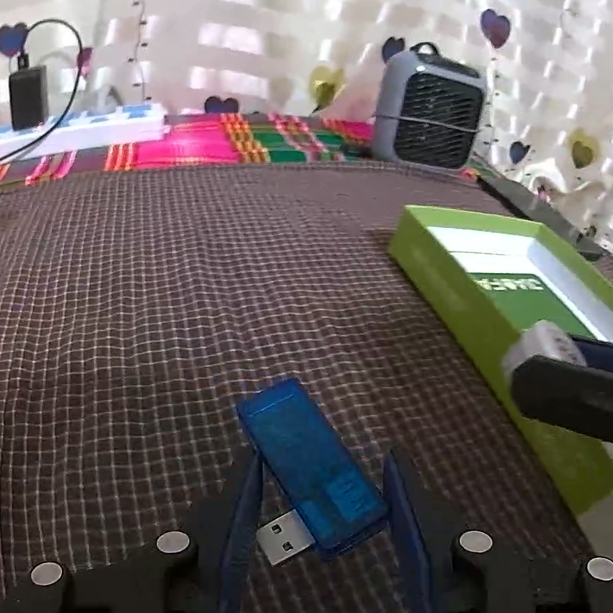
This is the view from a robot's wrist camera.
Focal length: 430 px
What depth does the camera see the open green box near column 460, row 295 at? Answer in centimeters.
Roughly 21.9 centimeters

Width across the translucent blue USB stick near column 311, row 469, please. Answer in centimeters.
Roughly 2.1 centimeters

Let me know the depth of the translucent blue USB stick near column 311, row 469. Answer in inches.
Roughly 4.4 inches

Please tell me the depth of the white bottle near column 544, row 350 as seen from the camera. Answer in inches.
Roughly 4.6 inches

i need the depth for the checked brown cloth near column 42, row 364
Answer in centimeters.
Roughly 16.8 centimeters

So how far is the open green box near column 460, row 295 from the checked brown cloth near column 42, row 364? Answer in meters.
Roughly 0.212 meters

